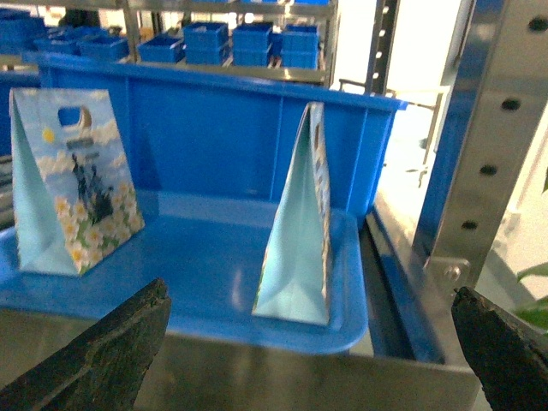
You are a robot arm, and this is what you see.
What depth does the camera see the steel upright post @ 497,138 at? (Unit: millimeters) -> 253 mm.
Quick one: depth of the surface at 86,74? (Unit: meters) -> 0.41 m.
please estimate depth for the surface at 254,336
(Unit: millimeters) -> 202 mm.
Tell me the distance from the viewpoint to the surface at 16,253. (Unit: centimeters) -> 30 cm.
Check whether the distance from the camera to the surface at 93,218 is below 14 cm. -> No.
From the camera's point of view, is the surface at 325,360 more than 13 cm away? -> Yes.
